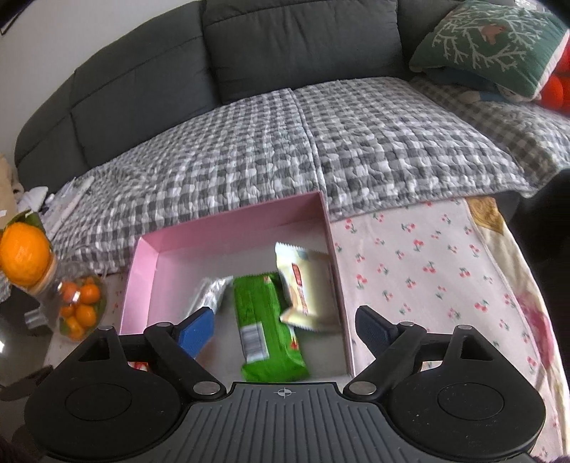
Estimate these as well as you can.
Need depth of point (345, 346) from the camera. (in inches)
9.0 inches.

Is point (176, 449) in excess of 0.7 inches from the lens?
Yes.

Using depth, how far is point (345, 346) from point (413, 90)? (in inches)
23.9 inches.

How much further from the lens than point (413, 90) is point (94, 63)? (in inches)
4.1 inches.

